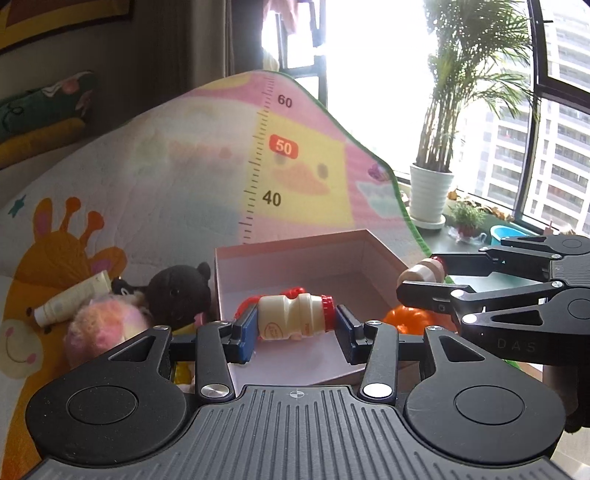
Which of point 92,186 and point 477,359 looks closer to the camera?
point 477,359

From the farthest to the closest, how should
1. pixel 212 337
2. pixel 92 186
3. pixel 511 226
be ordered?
1. pixel 511 226
2. pixel 92 186
3. pixel 212 337

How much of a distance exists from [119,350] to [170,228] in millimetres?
308

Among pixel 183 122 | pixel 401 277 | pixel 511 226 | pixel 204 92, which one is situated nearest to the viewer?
pixel 401 277

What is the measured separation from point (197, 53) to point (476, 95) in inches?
66.24

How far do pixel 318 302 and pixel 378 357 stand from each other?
0.202 ft

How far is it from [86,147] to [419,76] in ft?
7.51

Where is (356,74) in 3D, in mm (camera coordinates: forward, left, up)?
(2188, -554, 1582)

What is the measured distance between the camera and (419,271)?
0.18 metres

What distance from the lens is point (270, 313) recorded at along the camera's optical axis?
13.4 centimetres

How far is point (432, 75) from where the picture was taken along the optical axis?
4.633ft

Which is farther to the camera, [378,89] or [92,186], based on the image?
[378,89]

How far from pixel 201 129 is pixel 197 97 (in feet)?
0.27

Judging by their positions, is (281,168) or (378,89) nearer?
(281,168)

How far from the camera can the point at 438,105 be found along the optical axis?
4.793 ft

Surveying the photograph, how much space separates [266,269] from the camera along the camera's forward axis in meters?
0.34

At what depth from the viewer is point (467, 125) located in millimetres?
1569

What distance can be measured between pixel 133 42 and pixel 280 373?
1.28 metres

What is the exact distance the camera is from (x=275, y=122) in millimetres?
457

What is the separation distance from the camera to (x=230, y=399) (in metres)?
0.06

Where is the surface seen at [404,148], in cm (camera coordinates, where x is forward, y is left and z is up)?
(214.9, -92.4, 81.6)

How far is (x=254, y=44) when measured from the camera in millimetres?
774

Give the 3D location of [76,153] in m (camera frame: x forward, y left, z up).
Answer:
(0.341, 0.377, 0.155)
